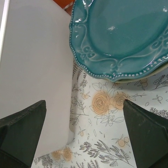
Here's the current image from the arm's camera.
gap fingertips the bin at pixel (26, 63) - 0.116 meters.
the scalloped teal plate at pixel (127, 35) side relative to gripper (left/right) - Right.
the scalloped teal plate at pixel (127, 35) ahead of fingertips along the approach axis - 0.088 meters.
